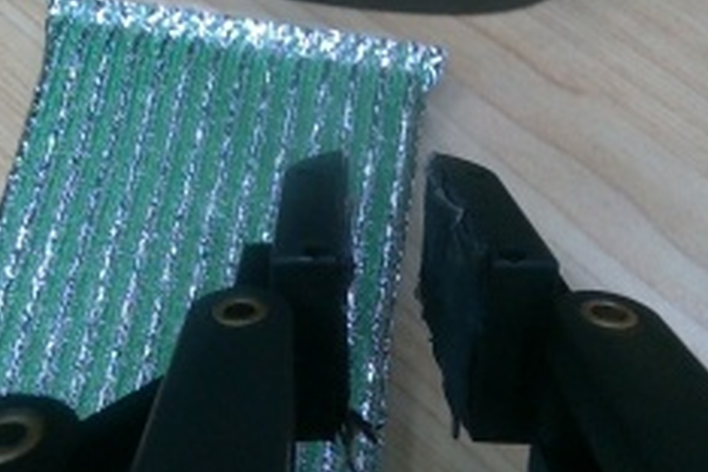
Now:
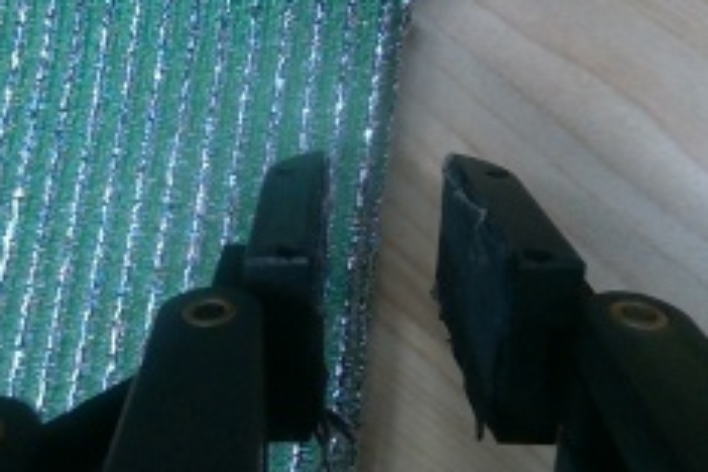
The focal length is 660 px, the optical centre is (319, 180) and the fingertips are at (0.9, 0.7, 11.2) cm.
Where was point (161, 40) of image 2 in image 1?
[205, 103]
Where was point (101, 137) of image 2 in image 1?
[140, 187]
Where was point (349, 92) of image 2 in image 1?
[378, 159]
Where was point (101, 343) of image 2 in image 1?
[125, 384]
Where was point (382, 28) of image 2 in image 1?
[407, 106]
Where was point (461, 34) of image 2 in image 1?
[467, 123]
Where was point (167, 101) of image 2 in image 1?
[207, 157]
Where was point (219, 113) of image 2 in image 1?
[256, 171]
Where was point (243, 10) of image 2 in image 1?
[282, 83]
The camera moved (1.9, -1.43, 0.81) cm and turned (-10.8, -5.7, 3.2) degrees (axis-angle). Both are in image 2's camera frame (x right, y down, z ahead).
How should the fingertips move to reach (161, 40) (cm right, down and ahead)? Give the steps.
Same point in image 1: (205, 103)
Lens distortion: small
Corrected for the turn = (205, 103) rotated by (10.8, 5.7, -3.2) degrees = (261, -21)
Parallax in x = 261 − 161 = 100 px
Pixels from centre = 261 − 319 = -58 px
Depth = (focal length × move right − pixels from centre × move ahead) ÷ parallax = (660 × 1.9 − (-58) × 0.81) ÷ 100 = (1254 − (-46.98)) ÷ 100 = 1300.98 ÷ 100 = 13.0 cm
Right of the camera = (x − centre x) × depth ÷ focal length = (161 − 319) × 13.0 ÷ 660 = -3.1 cm
Down from the camera = (y − centre y) × depth ÷ focal length = (40 − 180) × 13.0 ÷ 660 = -2.8 cm
From the fingertips = (right, down, depth) − fingertips = (-3.1, -2.8, 13.0) − (0.9, 0.7, 11.2) = (-4.0, -3.5, 1.8) cm
Between the fingers? no
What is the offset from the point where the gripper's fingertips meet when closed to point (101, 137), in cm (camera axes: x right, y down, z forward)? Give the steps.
Same point in image 1: (140, 187)
Lens distortion: small
Corrected for the turn = (140, 187) rotated by (10.8, 5.7, -3.2) degrees = (204, 71)
Parallax in x = 204 − 101 = 103 px
Pixels from centre = 204 − 319 = -115 px
Depth = (focal length × move right − pixels from centre × move ahead) ÷ parallax = (660 × 1.9 − (-115) × 0.81) ÷ 103 = (1254 − (-93.15)) ÷ 103 = 1347.15 ÷ 103 = 13.1 cm
Right of the camera = (x − centre x) × depth ÷ focal length = (101 − 319) × 13.1 ÷ 660 = -4.3 cm
Down from the camera = (y − centre y) × depth ÷ focal length = (137 − 180) × 13.1 ÷ 660 = -0.9 cm
From the fingertips = (right, down, depth) − fingertips = (-4.3, -0.9, 13.1) − (0.9, 0.7, 11.2) = (-5.2, -1.6, 1.9) cm
Between the fingers? no
